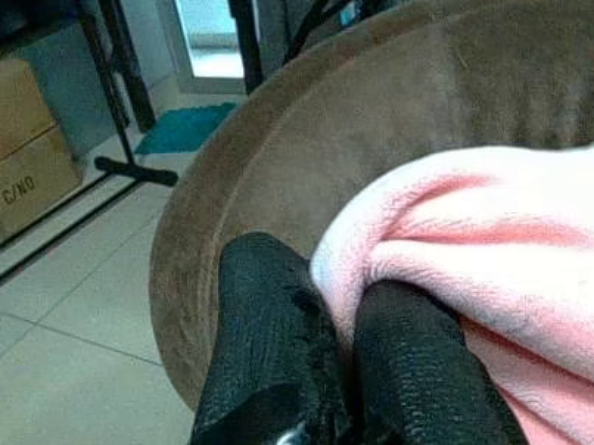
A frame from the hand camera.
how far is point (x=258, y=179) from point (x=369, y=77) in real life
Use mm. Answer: Around 149 mm.
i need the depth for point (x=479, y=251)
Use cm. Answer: Around 8.0 cm.
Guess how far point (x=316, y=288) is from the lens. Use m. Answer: Around 0.076 m.
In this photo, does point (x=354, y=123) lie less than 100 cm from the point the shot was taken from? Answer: Yes.
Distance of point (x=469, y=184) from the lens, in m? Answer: Around 0.084 m.
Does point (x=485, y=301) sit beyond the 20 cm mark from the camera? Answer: No.
